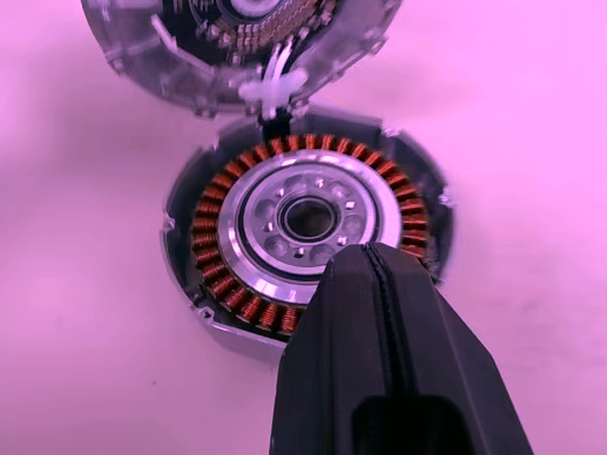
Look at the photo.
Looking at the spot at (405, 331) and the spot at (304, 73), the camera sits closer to the spot at (405, 331).
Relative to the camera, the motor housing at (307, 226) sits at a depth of 15.6 cm.
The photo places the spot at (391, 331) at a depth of 6.7 cm.
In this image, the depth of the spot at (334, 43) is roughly 15.3 cm.
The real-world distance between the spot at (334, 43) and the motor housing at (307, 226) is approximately 6.3 cm.
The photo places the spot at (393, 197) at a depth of 15.8 cm.
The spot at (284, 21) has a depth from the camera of 14.4 cm.
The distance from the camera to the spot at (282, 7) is 14.0 cm.
